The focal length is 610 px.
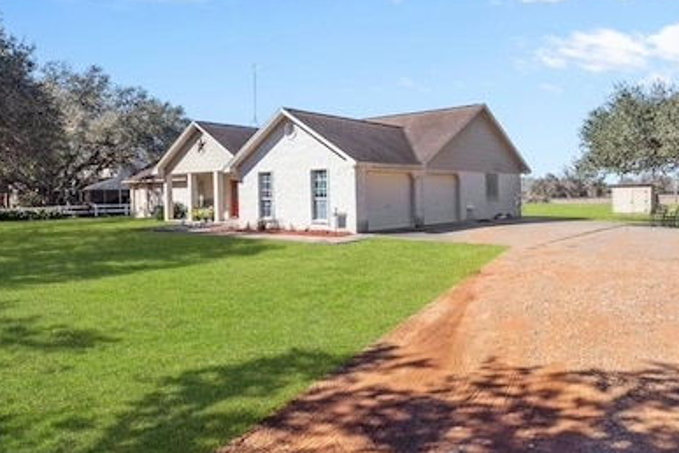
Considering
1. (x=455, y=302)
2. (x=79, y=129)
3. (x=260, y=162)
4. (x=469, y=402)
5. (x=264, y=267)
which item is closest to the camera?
(x=469, y=402)

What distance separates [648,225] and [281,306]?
71.5 ft

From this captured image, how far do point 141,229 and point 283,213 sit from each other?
746cm

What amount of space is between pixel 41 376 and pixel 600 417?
5799 mm

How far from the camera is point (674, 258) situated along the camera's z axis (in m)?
14.6

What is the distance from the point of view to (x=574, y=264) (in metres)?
14.0

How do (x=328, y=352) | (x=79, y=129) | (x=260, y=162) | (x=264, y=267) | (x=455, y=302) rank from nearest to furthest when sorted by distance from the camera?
(x=328, y=352) → (x=455, y=302) → (x=264, y=267) → (x=260, y=162) → (x=79, y=129)

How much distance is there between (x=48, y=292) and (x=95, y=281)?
1.20 m

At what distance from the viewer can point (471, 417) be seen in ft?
18.0

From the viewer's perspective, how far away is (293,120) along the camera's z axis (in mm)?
24531

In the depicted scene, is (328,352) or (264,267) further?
(264,267)

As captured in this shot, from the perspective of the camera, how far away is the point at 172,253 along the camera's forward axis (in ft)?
60.5

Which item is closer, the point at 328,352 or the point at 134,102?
the point at 328,352

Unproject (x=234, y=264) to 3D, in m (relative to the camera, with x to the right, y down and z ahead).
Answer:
(-2.54, 0.90, 15.72)

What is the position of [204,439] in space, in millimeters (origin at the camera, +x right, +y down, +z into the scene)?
(-1086, 1743, 5368)

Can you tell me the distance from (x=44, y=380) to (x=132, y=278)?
7076 mm

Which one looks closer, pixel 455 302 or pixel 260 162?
pixel 455 302

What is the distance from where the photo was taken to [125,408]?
614cm

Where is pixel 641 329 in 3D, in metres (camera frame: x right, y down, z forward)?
(4.16, 1.42, 8.17)

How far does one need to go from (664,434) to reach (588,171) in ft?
114

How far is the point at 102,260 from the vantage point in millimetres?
17340

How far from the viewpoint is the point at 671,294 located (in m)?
10.3

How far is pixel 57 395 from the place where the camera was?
6558 mm
